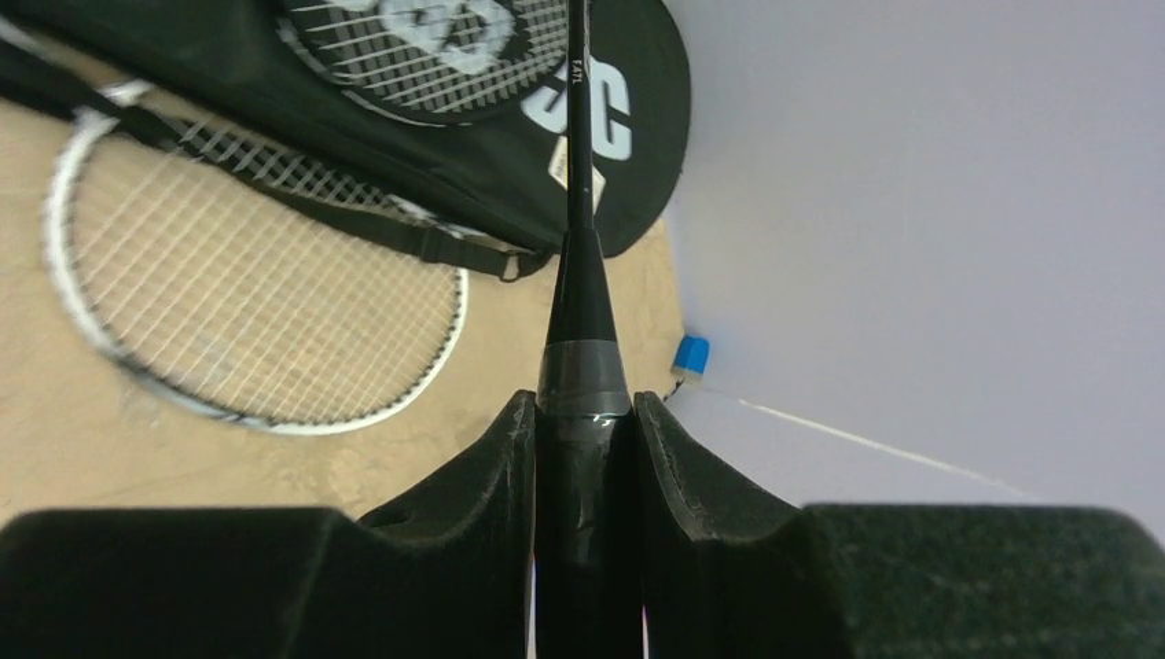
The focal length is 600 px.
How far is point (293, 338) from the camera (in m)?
0.355
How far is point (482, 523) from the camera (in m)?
0.069
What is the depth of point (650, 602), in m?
0.097
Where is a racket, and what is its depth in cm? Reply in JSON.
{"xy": [272, 321], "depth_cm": 34.4}
